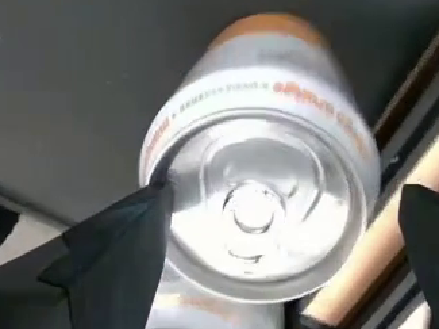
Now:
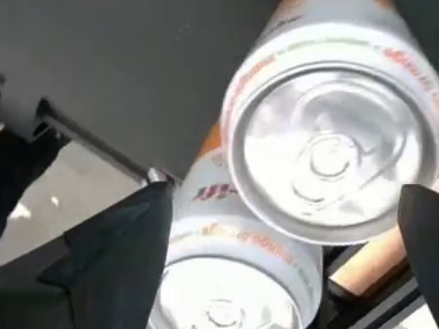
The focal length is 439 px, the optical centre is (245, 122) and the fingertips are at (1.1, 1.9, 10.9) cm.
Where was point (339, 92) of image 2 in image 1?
[251, 140]
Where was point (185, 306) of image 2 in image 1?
out of view
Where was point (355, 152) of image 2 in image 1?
[278, 200]
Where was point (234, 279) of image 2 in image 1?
out of view
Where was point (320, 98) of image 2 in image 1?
[232, 148]
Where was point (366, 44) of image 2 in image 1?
[281, 88]
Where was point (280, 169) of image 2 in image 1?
[207, 230]
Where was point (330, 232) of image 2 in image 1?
[276, 286]
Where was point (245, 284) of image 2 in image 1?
out of view
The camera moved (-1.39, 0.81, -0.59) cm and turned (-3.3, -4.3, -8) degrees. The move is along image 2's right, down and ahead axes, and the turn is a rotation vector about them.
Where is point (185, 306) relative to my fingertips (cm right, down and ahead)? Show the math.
Match in image 1: out of view, so can't triangulate
Depth ≈ 15.4 cm
Right of the camera = (x - centre x) × depth / focal length = (185 - 245) × 15.4 / 439 = -2.1 cm
Down from the camera = (y - centre y) × depth / focal length = (306 - 122) × 15.4 / 439 = 6.5 cm
Offset = (right, down, depth) - fingertips = (-2.1, 6.5, 15.4) - (1.1, 1.9, 10.9) = (-3.2, 4.6, 4.5) cm
Between the fingers? no
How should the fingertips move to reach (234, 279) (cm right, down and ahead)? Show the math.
Match in image 1: out of view, so can't triangulate
Depth ≈ 14.3 cm
Right of the camera = (x - centre x) × depth / focal length = (234 - 245) × 14.3 / 439 = -0.4 cm
Down from the camera = (y - centre y) × depth / focal length = (279 - 122) × 14.3 / 439 = 5.1 cm
Offset = (right, down, depth) - fingertips = (-0.4, 5.1, 14.3) - (1.1, 1.9, 10.9) = (-1.5, 3.2, 3.4) cm
Between the fingers? no
